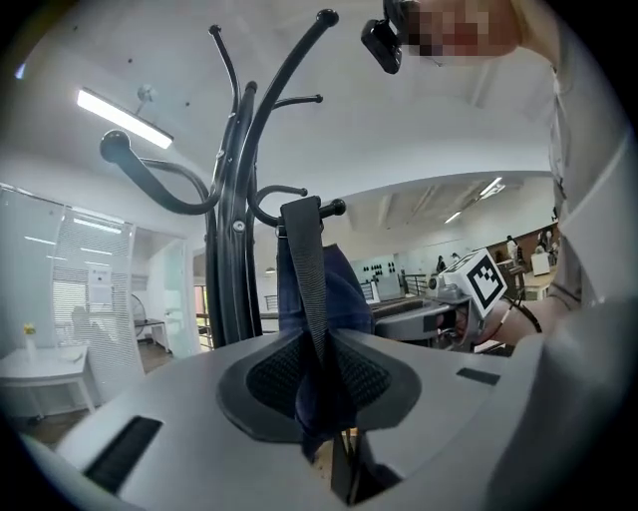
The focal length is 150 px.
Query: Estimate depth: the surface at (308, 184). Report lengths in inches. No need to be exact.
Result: 71in
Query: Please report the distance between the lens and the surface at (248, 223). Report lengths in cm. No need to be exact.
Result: 15cm
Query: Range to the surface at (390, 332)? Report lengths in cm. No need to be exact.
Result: 16cm
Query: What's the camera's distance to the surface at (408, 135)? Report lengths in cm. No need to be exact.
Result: 152cm
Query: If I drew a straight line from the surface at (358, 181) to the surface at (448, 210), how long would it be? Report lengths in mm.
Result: 5140mm
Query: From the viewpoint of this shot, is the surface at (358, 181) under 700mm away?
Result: no
